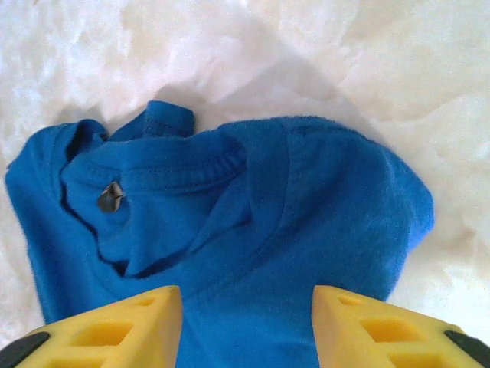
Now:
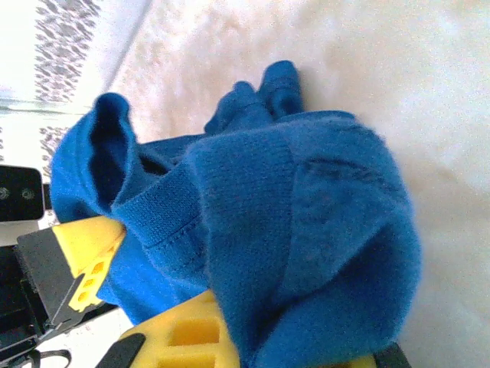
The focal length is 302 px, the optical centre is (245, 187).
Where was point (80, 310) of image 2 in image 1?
out of view
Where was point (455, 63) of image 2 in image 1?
[198, 17]
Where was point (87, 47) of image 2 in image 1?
out of view
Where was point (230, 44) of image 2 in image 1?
[46, 11]
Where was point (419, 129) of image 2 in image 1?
[185, 68]
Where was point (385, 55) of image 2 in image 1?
[160, 14]
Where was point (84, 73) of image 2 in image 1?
out of view
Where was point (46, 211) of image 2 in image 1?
out of view
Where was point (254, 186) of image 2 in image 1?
moved
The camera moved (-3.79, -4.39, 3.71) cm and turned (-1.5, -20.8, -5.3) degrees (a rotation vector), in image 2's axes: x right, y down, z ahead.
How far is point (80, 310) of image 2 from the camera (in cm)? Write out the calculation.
In image 1: out of view, so can't triangulate
Depth ≈ 19.3 cm
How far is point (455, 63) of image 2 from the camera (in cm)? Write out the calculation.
In image 1: (198, 17)
Lens distortion: small
Without the rotation = (198, 17) rotated by (1.5, 20.8, 5.3) degrees = (326, 4)
Parallax in x = 326 − 455 = -129 px
Pixels from centre = 326 − 245 = 81 px
Depth = (focal length × move right − pixels from centre × move ahead) ÷ parallax = (302 × (-3.79) − 81 × 3.71) ÷ (-129) = (-1144.58 − 300.51) ÷ (-129) = -1445.09 ÷ (-129) = 11.2 cm
